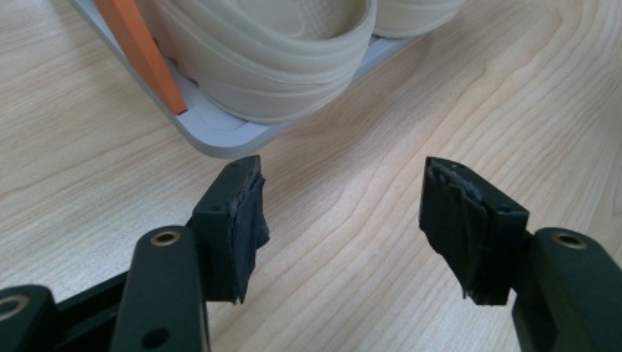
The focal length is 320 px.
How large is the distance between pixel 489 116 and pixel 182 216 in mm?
203

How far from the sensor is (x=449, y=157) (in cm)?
19.5

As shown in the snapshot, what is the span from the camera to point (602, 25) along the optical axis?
298mm

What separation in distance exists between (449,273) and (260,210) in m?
0.118

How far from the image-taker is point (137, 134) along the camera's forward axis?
15.5 cm

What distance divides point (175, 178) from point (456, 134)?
16.9 cm

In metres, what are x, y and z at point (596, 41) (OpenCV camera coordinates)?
(0.257, -0.121, 0.286)

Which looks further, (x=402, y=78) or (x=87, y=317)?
(x=402, y=78)

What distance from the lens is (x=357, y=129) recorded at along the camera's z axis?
0.187 meters

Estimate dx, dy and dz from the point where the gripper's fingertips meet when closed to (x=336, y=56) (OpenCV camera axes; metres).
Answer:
(0.001, -0.051, 0.018)

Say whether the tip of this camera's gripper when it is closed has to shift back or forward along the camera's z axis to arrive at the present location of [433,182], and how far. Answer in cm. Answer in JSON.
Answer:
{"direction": "back", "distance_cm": 1.7}

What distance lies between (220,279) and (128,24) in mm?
109

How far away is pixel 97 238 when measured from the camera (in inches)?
5.27

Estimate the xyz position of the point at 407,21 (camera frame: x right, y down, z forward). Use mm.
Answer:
(57, -92, 188)

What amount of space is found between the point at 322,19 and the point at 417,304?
5.80 inches

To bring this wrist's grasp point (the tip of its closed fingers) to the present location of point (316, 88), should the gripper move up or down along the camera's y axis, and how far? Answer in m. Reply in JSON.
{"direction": "up", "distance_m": 0.040}

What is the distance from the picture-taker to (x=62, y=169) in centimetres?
14.1

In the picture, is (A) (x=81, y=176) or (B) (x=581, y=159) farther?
(B) (x=581, y=159)

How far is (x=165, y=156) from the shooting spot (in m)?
0.154

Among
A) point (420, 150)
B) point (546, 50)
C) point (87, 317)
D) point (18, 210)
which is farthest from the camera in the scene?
point (546, 50)

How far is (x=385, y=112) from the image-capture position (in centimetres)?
19.7

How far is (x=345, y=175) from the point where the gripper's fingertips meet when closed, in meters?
0.062

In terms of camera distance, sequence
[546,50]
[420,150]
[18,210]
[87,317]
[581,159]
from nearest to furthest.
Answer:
[87,317], [18,210], [420,150], [581,159], [546,50]

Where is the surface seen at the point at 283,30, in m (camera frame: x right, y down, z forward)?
(-0.013, -0.068, 0.148)

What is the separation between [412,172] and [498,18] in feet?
0.595

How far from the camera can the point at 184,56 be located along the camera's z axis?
0.145 metres

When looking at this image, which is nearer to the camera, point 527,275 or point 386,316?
point 527,275
